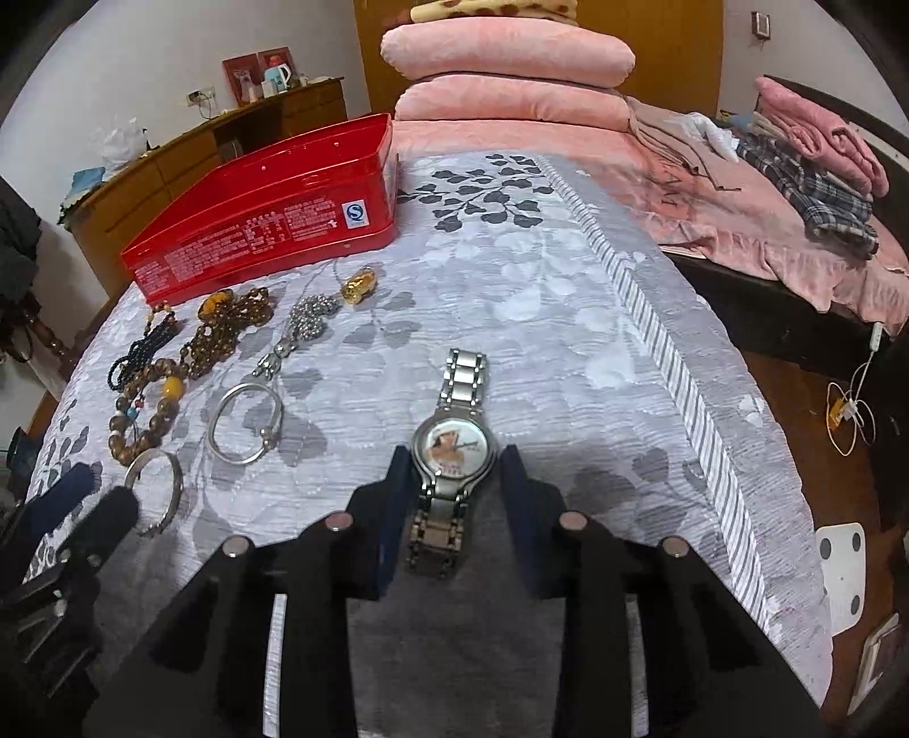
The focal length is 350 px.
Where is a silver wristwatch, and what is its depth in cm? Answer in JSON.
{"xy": [453, 449], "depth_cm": 12.4}
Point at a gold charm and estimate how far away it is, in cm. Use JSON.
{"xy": [361, 285], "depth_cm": 19.8}
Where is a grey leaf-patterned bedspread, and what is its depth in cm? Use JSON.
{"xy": [623, 393], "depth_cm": 14.1}
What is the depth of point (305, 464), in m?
0.132
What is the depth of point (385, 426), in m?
0.141
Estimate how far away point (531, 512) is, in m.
0.080
